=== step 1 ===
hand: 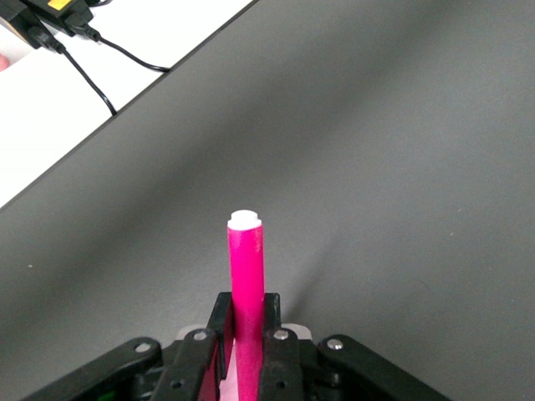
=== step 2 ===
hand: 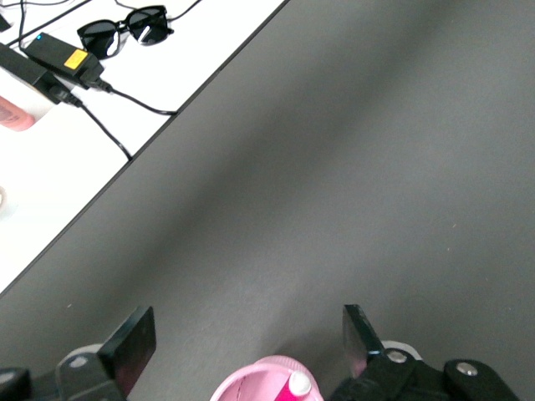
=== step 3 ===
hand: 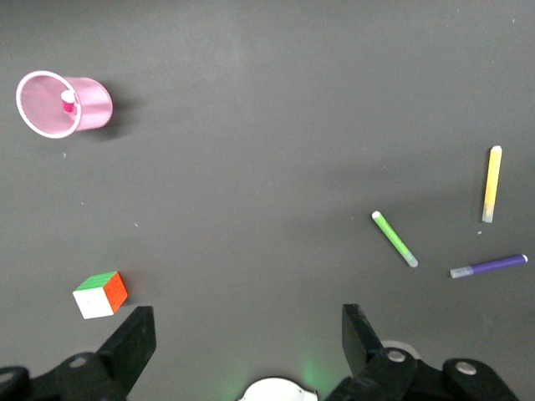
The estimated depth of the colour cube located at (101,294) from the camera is 0.59 m.
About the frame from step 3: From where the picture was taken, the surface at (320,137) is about 0.54 m away.
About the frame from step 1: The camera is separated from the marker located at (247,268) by 0.14 m.
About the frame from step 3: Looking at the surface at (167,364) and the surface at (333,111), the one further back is the surface at (167,364).
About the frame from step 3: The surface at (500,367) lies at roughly 0.67 m from the camera.
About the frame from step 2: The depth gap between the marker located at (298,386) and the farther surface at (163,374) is 0.11 m.
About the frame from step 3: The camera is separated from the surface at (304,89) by 0.52 m.
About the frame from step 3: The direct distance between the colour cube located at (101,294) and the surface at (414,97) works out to 0.64 m.
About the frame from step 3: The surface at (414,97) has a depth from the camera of 0.51 m.
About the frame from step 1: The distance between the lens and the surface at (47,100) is 0.38 m.
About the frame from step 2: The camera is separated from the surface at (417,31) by 0.44 m.
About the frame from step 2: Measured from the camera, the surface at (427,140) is 0.38 m away.
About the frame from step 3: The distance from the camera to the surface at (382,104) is 0.52 m.
